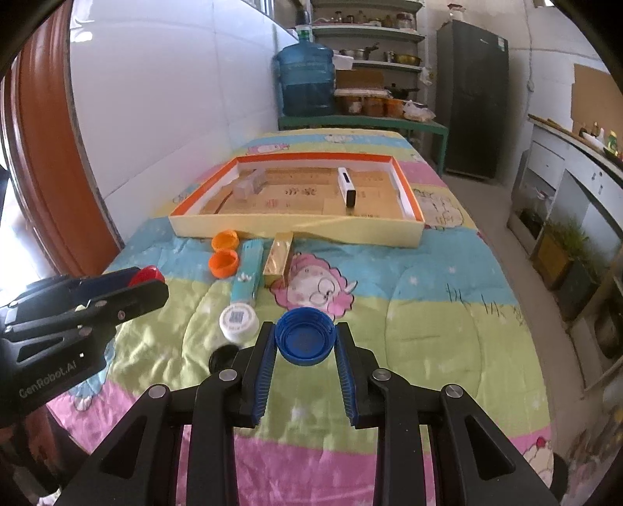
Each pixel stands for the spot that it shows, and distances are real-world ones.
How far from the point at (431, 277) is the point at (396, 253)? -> Approx. 4.5 centimeters
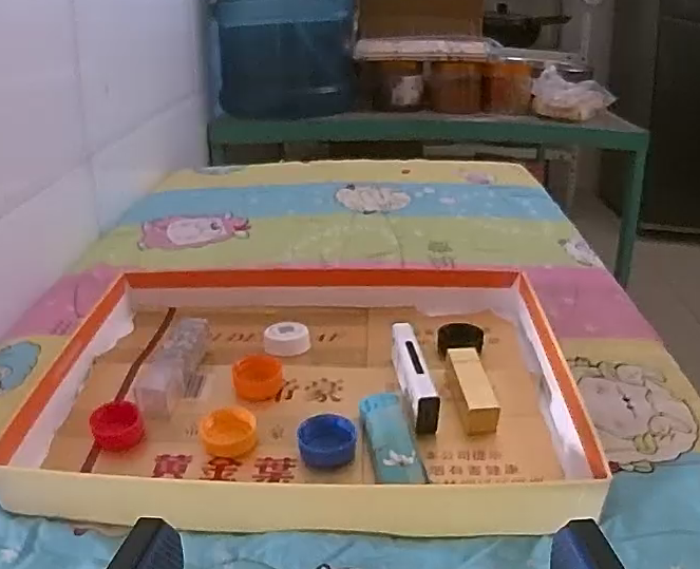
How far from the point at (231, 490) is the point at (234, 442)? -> Approx. 5.9 centimeters
